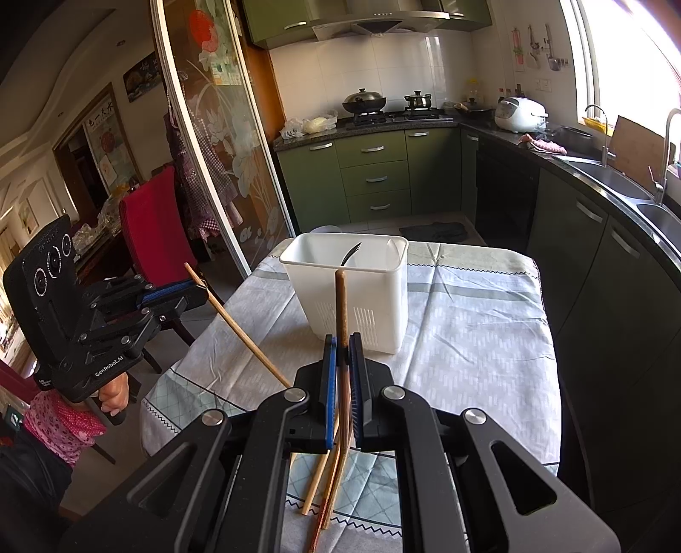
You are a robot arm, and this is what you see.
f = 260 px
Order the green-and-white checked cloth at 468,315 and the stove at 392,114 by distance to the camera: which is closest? green-and-white checked cloth
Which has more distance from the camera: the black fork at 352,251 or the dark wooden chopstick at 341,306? black fork
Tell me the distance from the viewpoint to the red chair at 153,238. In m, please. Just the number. 0.89
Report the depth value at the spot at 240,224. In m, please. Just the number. 1.12
